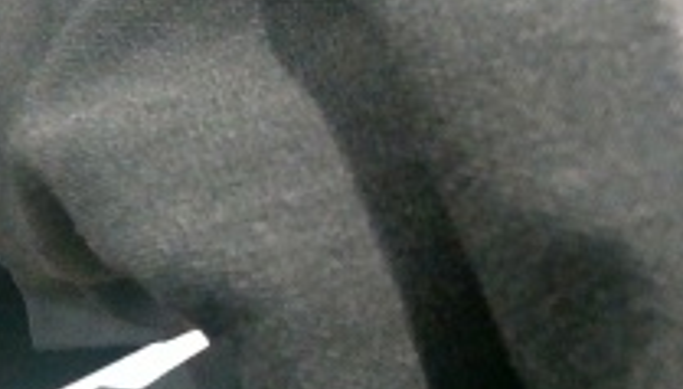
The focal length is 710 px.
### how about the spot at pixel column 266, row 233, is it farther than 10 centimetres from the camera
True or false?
False

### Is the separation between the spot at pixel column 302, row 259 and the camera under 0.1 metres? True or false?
True

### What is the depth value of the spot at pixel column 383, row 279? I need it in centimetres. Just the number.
7

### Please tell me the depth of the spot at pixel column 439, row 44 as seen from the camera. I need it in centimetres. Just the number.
6

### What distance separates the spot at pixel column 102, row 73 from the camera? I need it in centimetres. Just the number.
8

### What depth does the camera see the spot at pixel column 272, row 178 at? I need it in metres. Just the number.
0.07

